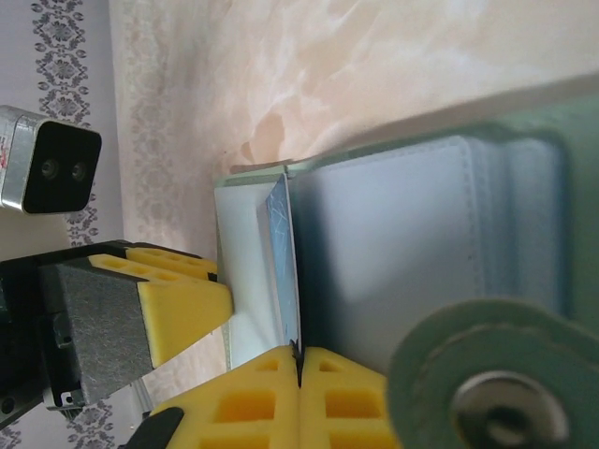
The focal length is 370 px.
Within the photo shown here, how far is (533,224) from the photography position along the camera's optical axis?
61mm

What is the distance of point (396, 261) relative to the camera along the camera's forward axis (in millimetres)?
88

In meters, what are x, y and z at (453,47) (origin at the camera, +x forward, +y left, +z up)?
(0.074, -0.031, 0.037)

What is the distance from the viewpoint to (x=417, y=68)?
8.2 centimetres

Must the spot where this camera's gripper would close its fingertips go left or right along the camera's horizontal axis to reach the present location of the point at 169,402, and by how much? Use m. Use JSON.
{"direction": "left", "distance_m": 0.024}

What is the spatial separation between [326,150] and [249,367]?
67mm

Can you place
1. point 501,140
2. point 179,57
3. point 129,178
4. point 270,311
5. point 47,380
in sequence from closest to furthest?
point 501,140, point 270,311, point 47,380, point 179,57, point 129,178

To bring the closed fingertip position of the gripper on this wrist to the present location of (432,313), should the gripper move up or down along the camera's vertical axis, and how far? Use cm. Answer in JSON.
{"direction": "up", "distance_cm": 1.7}

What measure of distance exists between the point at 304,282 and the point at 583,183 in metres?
0.081

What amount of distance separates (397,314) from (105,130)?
673 mm

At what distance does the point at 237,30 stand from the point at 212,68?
3.4cm

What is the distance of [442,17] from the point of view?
7.6 centimetres

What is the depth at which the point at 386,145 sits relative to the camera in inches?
3.58

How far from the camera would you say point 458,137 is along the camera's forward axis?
0.238 ft

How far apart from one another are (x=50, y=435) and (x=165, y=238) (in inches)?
20.84

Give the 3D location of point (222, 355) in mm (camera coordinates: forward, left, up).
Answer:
(213, 45, -74)

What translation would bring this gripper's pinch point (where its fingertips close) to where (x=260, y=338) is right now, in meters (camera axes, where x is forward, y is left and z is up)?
(0.051, 0.016, -0.008)

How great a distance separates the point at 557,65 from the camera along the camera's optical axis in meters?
0.059

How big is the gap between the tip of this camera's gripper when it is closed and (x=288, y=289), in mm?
27

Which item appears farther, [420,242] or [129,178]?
[129,178]

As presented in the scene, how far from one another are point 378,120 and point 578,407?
7.0 centimetres

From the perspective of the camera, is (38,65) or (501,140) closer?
(501,140)

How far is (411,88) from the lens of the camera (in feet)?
0.275

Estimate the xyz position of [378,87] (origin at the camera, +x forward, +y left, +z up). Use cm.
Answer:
(9.3, -2.0, 3.6)

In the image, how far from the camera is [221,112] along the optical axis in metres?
0.187

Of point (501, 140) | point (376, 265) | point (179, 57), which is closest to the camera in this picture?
point (501, 140)

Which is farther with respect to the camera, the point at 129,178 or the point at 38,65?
the point at 38,65
